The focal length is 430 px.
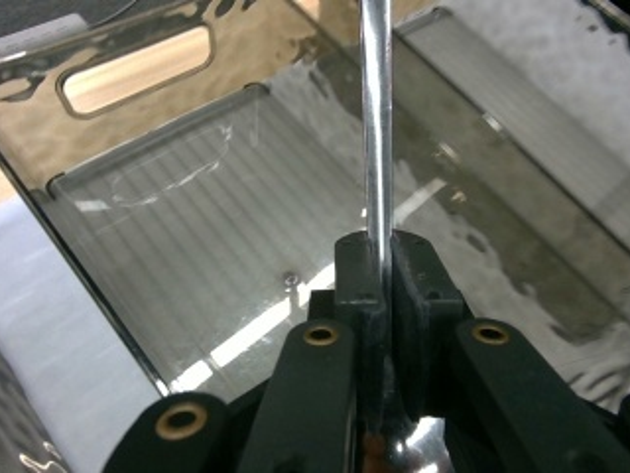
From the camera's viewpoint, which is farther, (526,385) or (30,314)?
(30,314)

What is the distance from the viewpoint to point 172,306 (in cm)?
22.2

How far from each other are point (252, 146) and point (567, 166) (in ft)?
0.735

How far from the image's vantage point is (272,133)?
0.919 ft

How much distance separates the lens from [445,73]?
1.070 feet

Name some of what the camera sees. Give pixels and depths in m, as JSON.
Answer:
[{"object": "slim metal utensil handle", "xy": [377, 127], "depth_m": 0.095}]

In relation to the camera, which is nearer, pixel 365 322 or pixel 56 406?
pixel 365 322

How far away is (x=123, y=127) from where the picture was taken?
0.822ft

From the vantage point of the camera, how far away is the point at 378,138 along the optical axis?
95 millimetres

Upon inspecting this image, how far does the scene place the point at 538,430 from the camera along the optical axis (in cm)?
4.8

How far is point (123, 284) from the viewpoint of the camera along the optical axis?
223 mm

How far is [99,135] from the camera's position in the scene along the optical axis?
242 millimetres

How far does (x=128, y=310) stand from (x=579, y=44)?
0.335m

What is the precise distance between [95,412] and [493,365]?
196 millimetres

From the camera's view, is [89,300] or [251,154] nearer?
[89,300]

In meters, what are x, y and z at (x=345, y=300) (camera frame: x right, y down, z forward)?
(0.006, 0.011, 0.076)

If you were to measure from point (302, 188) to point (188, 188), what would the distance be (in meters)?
0.067

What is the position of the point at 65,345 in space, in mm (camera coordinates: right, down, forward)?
(-118, 52, 210)
